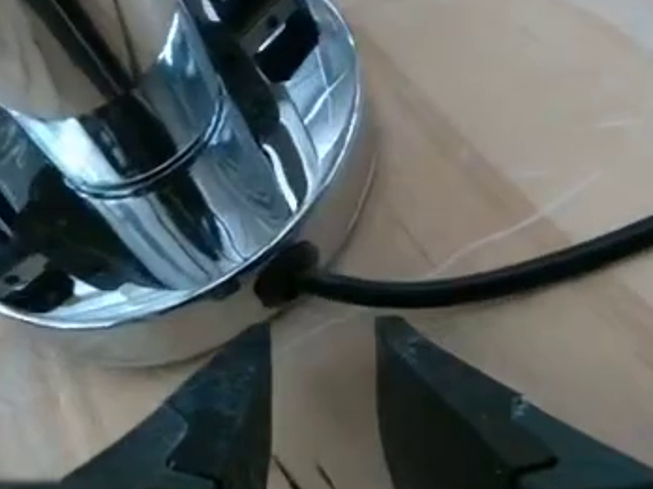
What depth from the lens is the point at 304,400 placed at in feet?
0.35

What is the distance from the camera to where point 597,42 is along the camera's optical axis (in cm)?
12.6

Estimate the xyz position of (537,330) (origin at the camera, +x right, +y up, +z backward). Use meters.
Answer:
(0.035, -0.014, -0.105)

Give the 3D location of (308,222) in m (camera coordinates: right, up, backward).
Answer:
(-0.003, 0.004, -0.107)

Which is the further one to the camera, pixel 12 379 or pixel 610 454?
pixel 12 379

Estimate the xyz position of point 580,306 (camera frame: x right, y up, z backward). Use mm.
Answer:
(42, -10, -105)

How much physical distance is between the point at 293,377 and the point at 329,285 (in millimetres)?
18

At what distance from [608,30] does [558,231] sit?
45 millimetres

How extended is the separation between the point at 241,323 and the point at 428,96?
63 mm

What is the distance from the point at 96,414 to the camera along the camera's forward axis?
11.6 cm

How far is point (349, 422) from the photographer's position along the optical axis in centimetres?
10.3

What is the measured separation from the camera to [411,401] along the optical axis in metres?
0.09

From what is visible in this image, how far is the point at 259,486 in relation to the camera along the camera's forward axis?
0.273 feet

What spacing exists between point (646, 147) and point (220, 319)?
82mm

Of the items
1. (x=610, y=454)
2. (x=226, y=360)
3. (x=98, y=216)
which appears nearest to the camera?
(x=610, y=454)

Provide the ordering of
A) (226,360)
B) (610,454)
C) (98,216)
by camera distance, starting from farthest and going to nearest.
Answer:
(98,216), (226,360), (610,454)

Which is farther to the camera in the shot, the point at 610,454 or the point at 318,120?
the point at 318,120

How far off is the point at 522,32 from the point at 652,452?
0.09 meters

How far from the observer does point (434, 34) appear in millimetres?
138

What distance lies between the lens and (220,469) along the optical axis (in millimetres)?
58

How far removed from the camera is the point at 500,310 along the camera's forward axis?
10.8 centimetres

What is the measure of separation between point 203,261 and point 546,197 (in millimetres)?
63

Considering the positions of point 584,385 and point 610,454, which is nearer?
point 610,454
